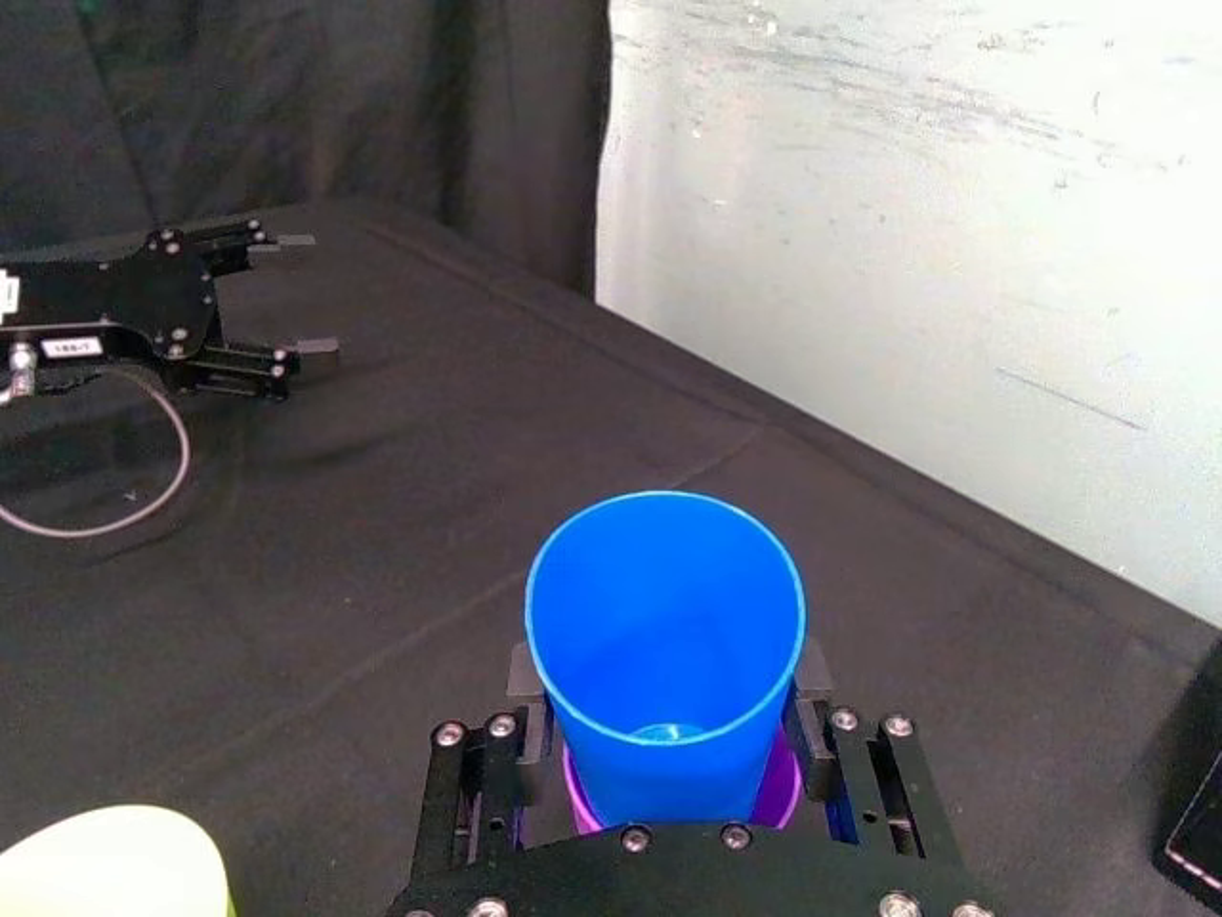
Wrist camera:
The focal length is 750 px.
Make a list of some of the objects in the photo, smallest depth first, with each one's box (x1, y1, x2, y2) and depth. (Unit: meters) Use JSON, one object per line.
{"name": "black fabric object", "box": [0, 203, 1222, 917], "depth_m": 0.319}
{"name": "black fabric object", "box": [0, 0, 611, 292], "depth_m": 0.830}

